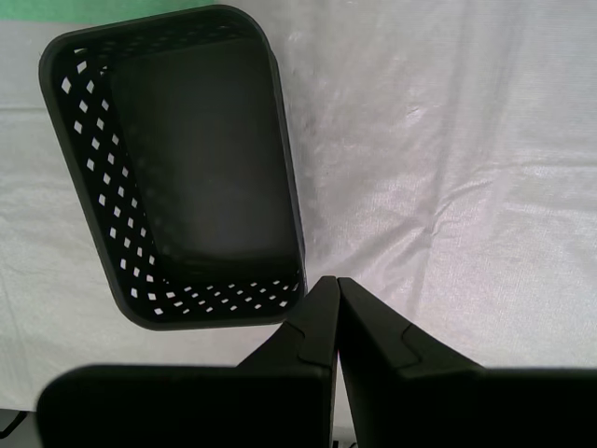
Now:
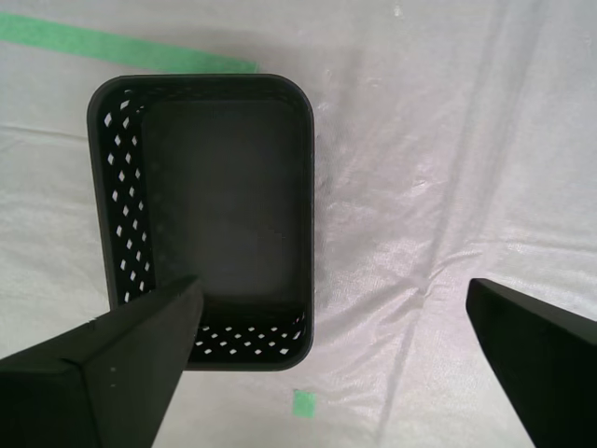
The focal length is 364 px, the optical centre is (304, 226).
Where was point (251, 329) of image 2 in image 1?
[253, 284]
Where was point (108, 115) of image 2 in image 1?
[65, 80]
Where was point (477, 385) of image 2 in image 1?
[499, 323]
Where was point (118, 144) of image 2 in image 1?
[84, 110]
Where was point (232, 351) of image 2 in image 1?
[233, 307]
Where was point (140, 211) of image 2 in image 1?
[125, 177]
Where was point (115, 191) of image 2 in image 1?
[89, 160]
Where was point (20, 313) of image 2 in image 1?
[42, 287]
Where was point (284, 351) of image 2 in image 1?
[283, 304]
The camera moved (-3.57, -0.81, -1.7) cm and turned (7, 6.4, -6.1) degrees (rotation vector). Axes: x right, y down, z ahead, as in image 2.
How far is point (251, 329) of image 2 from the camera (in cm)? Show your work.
Match in image 1: (253, 284)
Lens distortion: small
With the camera's turn undone = (253, 284) rotated by (-7, -6.4, 6.1) degrees = (200, 324)
Disparity in x = 200 - 251 = -51 px
Pixels from centre = 200 - 304 = -104 px
Depth = (focal length * move right - pixels from centre * move ahead) / disparity = (364 * (-3.57) - (-104) * (-1.7)) / (-51) = (-1299.48 - 176.8) / (-51) = -1476.28 / (-51) = 28.9 cm
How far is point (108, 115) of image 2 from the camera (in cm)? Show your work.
Match in image 1: (65, 80)
Lens distortion: small
With the camera's turn undone = (65, 80) rotated by (-7, -6.4, 6.1) degrees = (31, 93)
Disparity in x = 31 - 108 = -77 px
Pixels from centre = 31 - 304 = -273 px
Depth = (focal length * move right - pixels from centre * move ahead) / disparity = (364 * (-3.57) - (-273) * (-1.7)) / (-77) = (-1299.48 - 464.1) / (-77) = -1763.58 / (-77) = 22.9 cm
